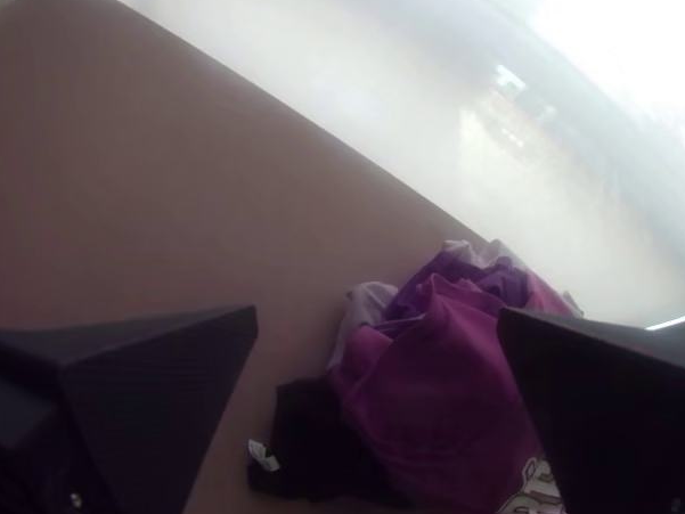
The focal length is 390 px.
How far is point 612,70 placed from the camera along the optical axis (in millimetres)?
377

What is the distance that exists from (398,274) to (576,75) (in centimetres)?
36.5

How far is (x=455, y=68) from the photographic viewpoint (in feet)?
1.673

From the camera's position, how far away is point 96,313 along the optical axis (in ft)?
1.216

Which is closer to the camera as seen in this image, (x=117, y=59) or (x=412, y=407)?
(x=412, y=407)

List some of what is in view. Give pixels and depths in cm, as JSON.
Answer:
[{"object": "small white tag", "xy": [264, 456], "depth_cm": 36.3}]

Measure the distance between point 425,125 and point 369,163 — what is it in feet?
0.515

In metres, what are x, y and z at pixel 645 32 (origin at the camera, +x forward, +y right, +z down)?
(0.309, 0.365, -0.266)

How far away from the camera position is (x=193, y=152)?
46.2cm

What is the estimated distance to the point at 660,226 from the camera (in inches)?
19.90

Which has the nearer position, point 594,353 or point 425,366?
point 594,353

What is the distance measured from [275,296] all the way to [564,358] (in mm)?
392

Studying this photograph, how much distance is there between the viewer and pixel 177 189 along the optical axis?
0.441 m

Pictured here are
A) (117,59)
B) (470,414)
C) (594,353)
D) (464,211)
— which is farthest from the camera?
(464,211)

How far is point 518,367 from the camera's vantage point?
0.303 feet

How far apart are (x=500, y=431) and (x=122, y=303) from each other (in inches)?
15.40

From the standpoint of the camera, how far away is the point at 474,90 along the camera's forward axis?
1.712 ft

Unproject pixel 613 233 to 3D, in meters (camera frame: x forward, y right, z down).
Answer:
(0.579, 0.482, -0.032)
